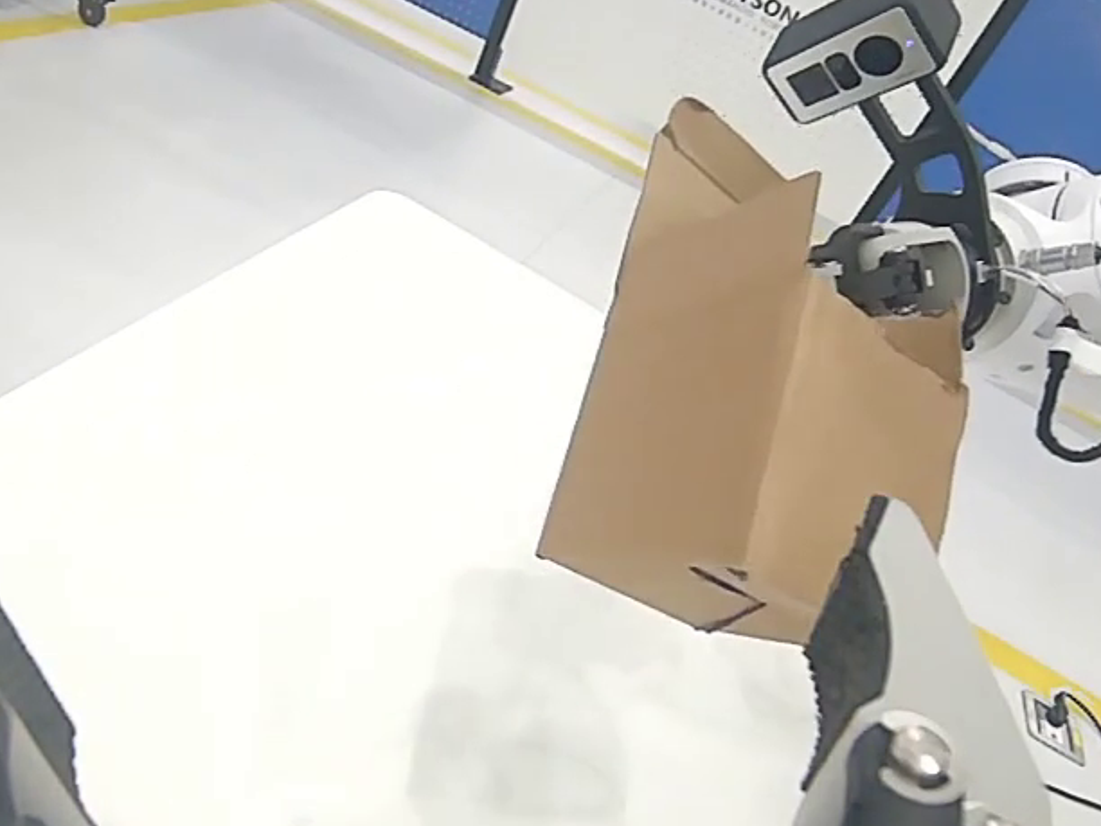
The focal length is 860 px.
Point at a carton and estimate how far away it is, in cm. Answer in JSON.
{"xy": [760, 405], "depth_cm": 21.3}
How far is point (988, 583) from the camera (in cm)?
189.9
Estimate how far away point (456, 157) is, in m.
2.578
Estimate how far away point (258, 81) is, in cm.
248.0
